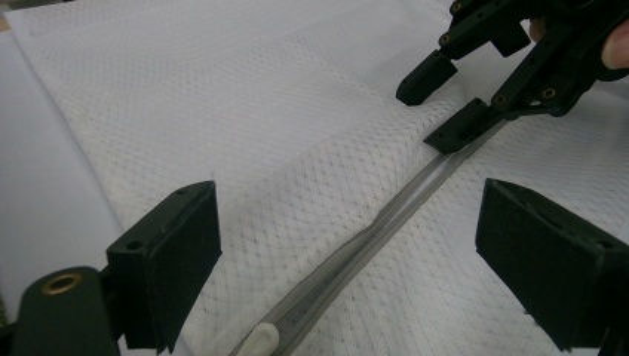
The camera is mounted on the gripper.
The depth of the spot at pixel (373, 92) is 261 mm.
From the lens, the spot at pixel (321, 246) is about 172 mm away.
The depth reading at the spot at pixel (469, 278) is 162 mm.
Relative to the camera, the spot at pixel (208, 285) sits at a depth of 158 mm.
